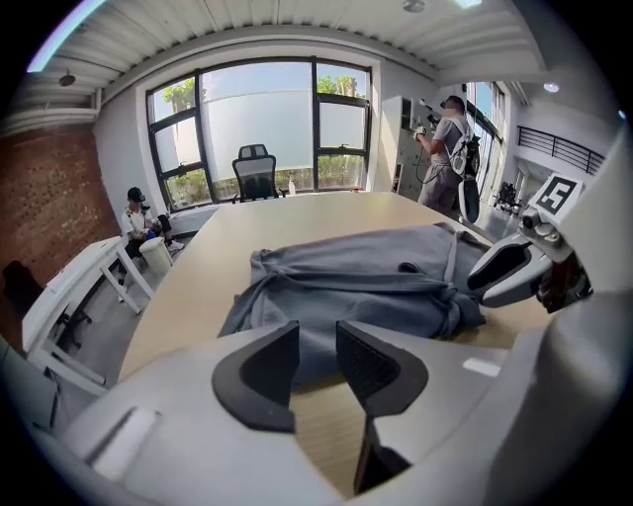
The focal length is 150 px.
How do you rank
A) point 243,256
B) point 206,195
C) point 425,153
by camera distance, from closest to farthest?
point 243,256 < point 425,153 < point 206,195

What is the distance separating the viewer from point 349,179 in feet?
8.397

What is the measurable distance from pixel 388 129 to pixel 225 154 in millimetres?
2435

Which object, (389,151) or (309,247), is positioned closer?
(309,247)

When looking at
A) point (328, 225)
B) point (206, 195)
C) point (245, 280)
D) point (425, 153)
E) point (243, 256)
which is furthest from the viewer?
point (206, 195)

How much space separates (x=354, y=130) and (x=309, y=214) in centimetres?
252.6

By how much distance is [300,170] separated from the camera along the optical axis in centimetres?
227.6

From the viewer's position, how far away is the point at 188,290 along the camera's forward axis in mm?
232

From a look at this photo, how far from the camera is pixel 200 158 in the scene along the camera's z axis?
1.741m

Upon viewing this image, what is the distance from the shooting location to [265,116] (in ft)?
5.565

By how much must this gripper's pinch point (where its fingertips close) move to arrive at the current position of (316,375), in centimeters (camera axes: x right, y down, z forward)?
(-0.6, 7.4, 1.7)

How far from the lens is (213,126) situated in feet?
5.148

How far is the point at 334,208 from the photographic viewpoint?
1.872 feet

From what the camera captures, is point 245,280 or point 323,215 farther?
point 323,215

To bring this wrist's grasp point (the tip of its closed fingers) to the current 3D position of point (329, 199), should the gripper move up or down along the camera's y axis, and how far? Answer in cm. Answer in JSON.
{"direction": "up", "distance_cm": 29.5}

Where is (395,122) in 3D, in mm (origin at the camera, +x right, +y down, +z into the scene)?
(1072, -1723, 1483)

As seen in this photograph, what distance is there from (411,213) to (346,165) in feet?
7.553

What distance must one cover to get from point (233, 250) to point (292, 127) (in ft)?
7.924

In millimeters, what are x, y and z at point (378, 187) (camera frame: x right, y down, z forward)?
(1028, -1029, 2211)

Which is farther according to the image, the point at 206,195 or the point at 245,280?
the point at 206,195

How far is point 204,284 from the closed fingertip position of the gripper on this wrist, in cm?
26.0

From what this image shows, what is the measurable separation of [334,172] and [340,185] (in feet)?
0.873

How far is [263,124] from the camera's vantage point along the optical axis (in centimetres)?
175.6

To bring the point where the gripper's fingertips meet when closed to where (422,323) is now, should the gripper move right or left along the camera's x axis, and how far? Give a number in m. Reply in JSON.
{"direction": "right", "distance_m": 0.124}

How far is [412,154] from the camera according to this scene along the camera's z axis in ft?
5.526

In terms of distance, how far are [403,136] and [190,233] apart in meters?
3.492

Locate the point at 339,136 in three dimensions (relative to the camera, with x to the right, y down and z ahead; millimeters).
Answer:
(408, -1863, 2081)
